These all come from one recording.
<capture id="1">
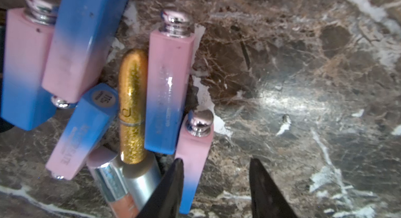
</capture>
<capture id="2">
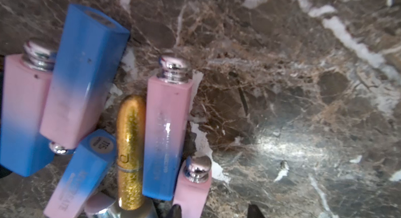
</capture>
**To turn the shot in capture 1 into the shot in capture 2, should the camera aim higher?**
yes

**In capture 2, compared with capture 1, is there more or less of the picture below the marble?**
less

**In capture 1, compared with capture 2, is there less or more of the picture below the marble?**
more

